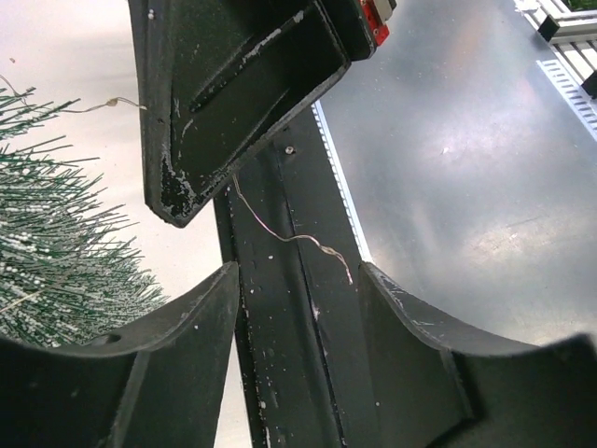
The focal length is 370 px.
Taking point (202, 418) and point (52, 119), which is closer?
point (202, 418)

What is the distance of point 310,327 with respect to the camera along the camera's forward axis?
12.81 inches

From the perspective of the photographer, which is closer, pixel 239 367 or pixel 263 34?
pixel 263 34

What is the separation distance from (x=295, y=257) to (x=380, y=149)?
17.0cm

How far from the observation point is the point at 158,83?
0.103 m

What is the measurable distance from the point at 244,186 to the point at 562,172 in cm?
37.4

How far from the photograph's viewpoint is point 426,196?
0.400 meters

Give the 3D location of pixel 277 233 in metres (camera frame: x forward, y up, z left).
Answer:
(0.366, -0.007, 0.024)

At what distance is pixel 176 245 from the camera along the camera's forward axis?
1.174 feet

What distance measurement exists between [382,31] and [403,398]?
0.110 meters

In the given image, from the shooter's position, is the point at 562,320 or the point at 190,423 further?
the point at 562,320

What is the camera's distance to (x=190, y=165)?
0.113 meters

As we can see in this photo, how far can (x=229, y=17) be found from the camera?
0.353ft

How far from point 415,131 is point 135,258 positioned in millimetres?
346

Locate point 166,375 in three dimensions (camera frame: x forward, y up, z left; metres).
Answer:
(0.072, -0.029, 0.027)

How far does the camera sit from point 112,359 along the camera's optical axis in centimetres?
5.2

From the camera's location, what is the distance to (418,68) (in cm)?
49.9
